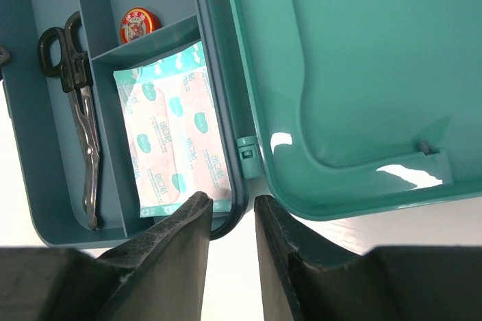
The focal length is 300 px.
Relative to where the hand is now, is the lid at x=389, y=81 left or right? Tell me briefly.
Measured against the claw, the lid at x=389, y=81 lies right.

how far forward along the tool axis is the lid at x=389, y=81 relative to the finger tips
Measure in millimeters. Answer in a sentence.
For the fingertips to be even with the lid at x=389, y=81, the arm must advance 42 mm.

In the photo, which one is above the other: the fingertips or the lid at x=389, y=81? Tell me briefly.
The lid at x=389, y=81 appears above the fingertips in the photo.

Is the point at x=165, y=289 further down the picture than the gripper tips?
Yes.

